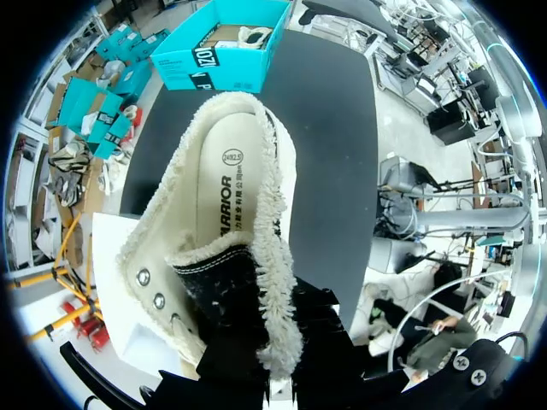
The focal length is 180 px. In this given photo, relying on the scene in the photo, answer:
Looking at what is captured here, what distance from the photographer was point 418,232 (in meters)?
1.03

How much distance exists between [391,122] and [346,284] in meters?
1.68

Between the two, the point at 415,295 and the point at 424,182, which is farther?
the point at 415,295

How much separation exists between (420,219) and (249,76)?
47.31 inches

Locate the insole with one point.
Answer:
[224,184]

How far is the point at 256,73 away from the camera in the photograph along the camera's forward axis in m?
0.33

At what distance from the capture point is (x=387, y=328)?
1183mm

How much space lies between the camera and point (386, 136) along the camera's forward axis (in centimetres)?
132.6

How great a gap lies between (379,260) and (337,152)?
2.967 feet

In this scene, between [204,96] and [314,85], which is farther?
[314,85]

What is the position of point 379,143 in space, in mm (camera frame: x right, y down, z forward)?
(868, -581, 1303)

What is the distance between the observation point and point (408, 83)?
1.19 meters

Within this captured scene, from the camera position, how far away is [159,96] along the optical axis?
367mm

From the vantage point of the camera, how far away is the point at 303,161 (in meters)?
0.42

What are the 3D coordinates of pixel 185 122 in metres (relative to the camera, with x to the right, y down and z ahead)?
(-0.240, -0.227, 0.381)

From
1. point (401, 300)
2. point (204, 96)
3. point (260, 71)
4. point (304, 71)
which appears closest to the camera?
point (260, 71)

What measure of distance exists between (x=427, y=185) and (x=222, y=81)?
1415 mm

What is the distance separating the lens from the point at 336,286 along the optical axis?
42.2cm
